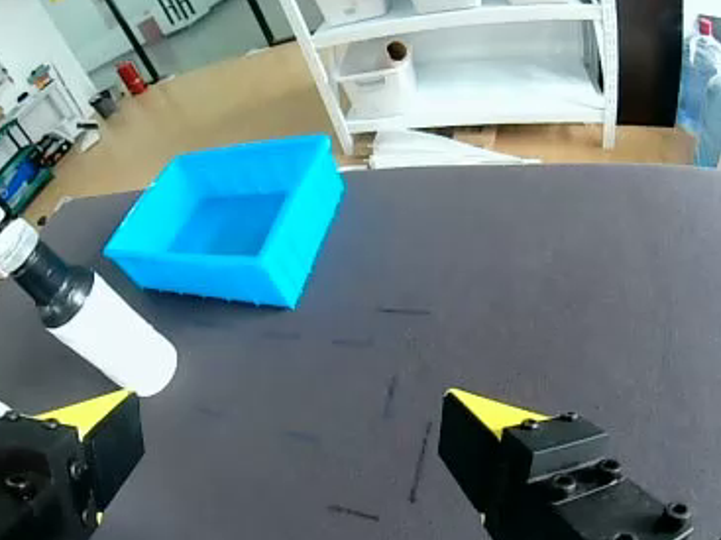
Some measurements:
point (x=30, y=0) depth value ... 2.935 metres
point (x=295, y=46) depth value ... 3.158 metres
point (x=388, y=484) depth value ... 0.252 metres
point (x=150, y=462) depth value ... 0.296 metres
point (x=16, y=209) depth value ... 2.871 metres
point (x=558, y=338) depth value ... 0.282 metres
